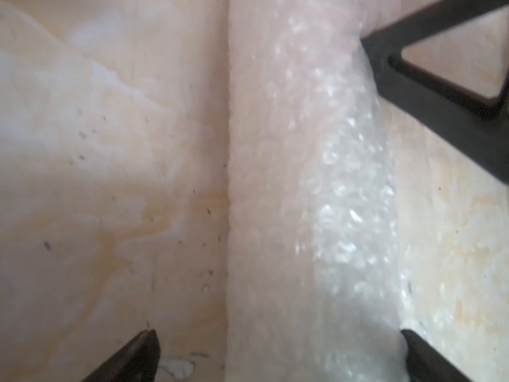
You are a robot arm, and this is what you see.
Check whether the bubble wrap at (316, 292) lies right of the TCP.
yep

